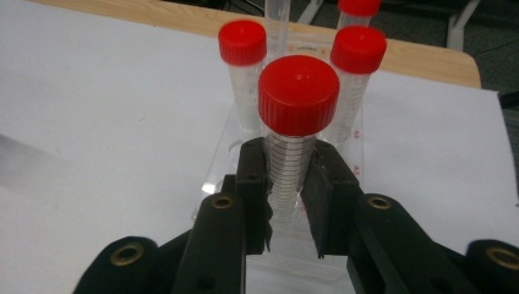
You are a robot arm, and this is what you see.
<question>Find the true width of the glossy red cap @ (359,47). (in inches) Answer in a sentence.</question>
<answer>My estimate is 0.7 inches.</answer>
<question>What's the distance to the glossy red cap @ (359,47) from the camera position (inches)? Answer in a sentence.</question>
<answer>That's 4.1 inches.</answer>
